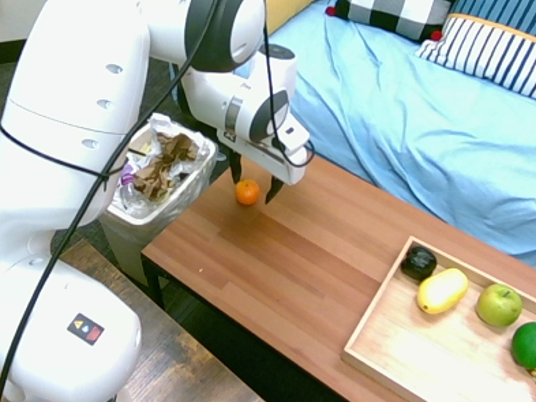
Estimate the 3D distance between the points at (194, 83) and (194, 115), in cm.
7.6
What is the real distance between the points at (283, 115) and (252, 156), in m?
0.181
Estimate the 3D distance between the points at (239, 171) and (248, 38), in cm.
66.2
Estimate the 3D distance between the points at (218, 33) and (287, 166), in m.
0.569
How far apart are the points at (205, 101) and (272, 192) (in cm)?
29.2
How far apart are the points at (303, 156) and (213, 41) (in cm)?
56.1
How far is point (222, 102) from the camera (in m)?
0.893
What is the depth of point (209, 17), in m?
0.486
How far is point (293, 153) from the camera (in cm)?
100.8
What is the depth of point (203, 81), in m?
0.897
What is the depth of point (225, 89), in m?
0.896
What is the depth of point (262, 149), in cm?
105.9
